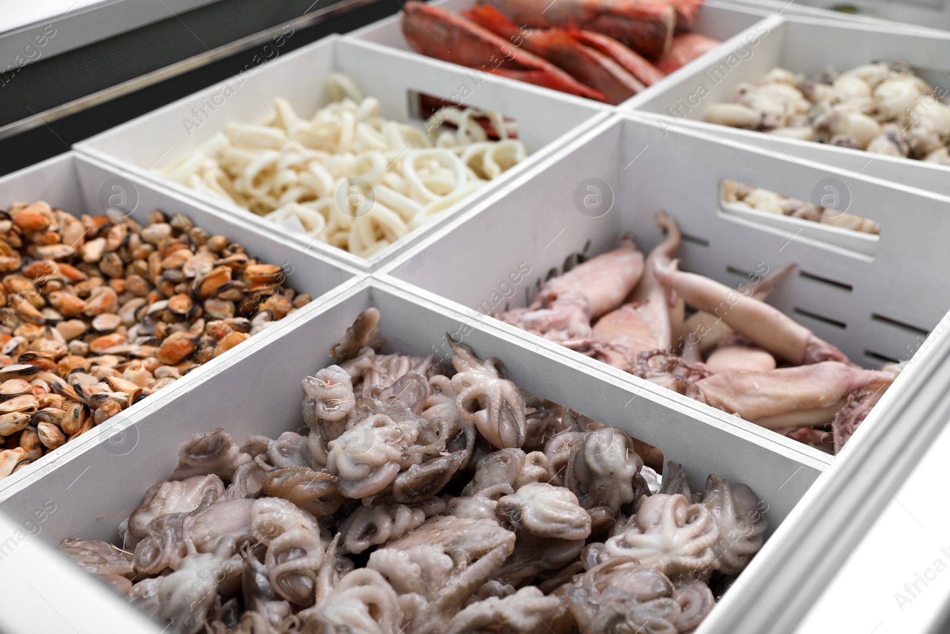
How far away does the ventilation slot in crate at (900, 325) sit from the point where this was shot?
A) 74.1 centimeters
B) 139.1 centimeters
A
how far the ventilation slot in crate at (900, 325) from the point at (367, 196)
A) 25.4 centimeters
B) 40.4 centimeters
B
Give the depth of the point at (204, 62) relative to the camera.
A) 19.6 centimeters
B) 32.6 centimeters
C) 90.2 centimeters
D) 54.3 centimeters
C
